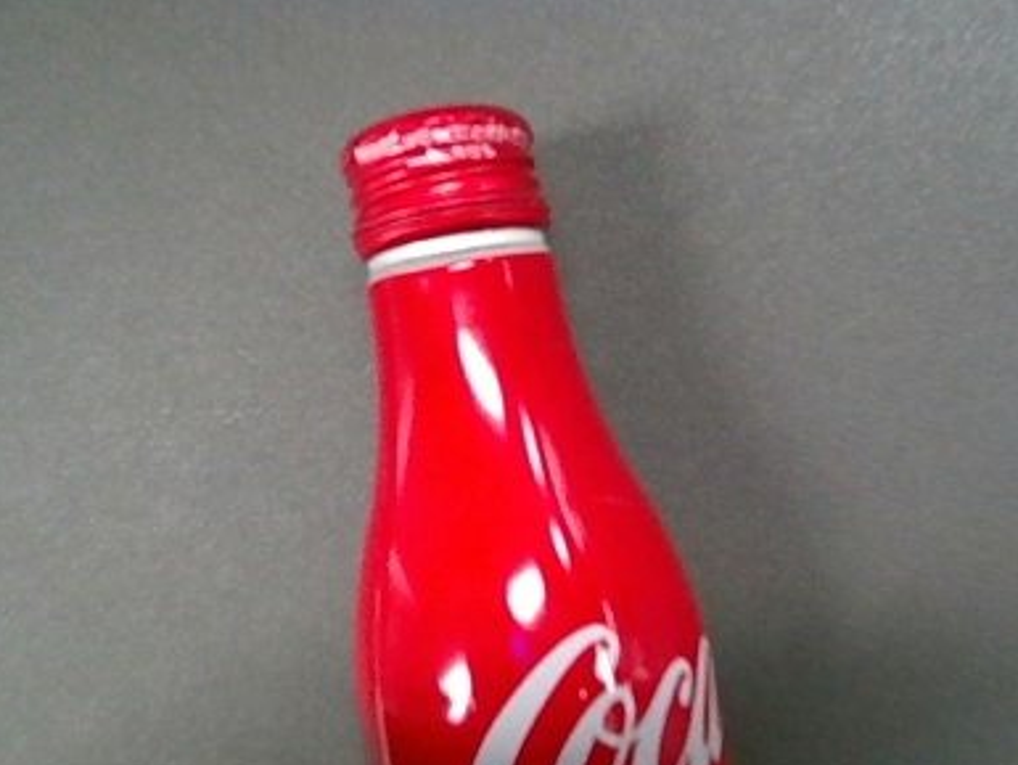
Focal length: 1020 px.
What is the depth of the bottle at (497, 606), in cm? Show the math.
Actual span: about 4.2 cm
Edges: (361, 629), (684, 576)
Apparent span = sqrt((684 - 361)^2 + (629 - 576)^2) = 327 px
Distance from the camera = focal length * actual span / apparent span = 1020 * 4.2 / 327 = 13.1 cm
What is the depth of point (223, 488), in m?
0.183
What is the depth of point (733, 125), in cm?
16.2
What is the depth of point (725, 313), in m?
0.164
